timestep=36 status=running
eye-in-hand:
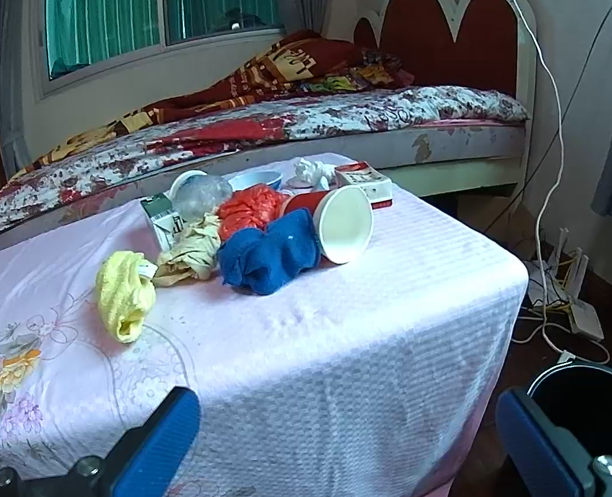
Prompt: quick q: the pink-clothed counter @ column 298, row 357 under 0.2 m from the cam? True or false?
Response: false

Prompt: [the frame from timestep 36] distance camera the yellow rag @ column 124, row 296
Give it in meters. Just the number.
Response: 0.263

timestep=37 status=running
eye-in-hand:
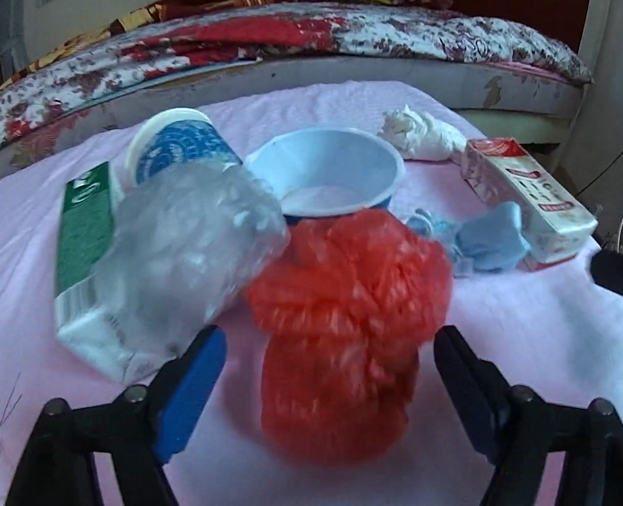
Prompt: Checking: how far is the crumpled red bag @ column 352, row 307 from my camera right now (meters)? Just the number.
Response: 0.102

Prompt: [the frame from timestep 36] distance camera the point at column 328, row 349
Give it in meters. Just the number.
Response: 0.253

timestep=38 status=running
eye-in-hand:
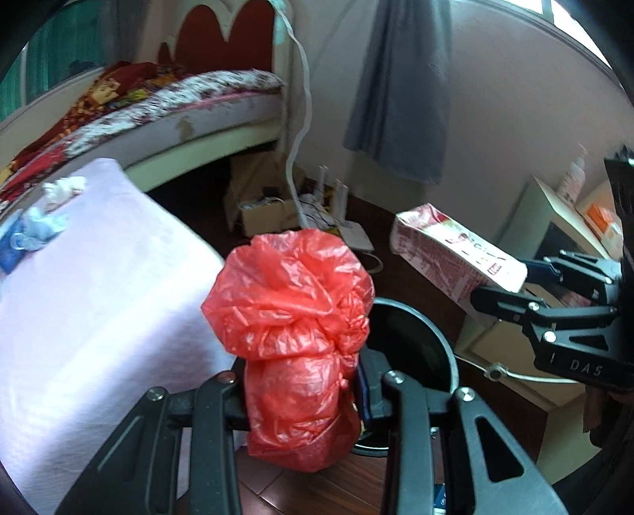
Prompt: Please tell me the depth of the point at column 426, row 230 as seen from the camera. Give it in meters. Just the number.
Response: 0.160

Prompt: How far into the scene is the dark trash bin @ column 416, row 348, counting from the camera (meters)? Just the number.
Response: 0.385

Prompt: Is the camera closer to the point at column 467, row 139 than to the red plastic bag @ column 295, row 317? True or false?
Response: false

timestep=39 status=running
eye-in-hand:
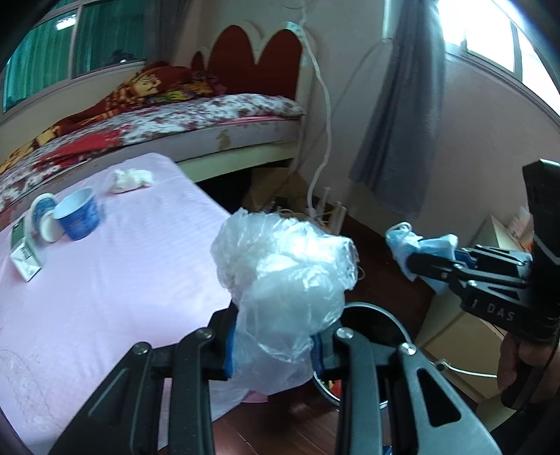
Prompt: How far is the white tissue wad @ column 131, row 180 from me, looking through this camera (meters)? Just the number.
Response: 0.316

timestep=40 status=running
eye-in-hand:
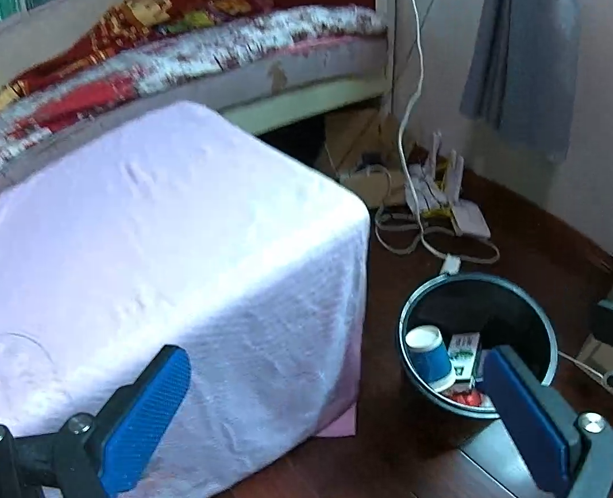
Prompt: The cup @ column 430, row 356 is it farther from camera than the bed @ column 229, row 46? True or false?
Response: false

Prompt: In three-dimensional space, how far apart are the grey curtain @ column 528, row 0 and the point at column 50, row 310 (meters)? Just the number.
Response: 0.931

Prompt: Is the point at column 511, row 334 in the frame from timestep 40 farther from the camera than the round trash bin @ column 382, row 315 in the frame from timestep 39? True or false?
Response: true

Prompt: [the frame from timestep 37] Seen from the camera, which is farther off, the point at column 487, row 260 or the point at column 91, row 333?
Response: point at column 487, row 260

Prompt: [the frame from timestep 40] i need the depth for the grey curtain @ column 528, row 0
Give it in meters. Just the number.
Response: 0.481

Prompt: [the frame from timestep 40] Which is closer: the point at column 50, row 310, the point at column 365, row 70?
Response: point at column 50, row 310

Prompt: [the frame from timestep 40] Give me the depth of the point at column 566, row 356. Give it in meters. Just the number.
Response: 0.604

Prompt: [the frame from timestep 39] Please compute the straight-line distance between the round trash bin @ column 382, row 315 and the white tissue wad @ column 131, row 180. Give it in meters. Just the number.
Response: 0.581

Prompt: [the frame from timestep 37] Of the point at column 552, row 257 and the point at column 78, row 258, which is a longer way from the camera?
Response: point at column 552, row 257

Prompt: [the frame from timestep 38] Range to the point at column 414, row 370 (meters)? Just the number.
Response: 0.402

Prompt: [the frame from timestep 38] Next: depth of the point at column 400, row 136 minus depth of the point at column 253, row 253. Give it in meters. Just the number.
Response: 0.429

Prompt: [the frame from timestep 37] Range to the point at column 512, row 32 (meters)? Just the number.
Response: 0.477

